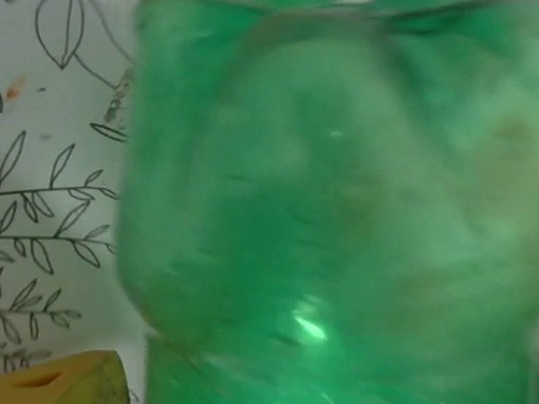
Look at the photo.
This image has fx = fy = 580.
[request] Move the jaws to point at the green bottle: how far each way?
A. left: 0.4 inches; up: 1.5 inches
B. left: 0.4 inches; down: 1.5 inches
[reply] A
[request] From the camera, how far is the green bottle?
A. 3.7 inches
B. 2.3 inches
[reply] A
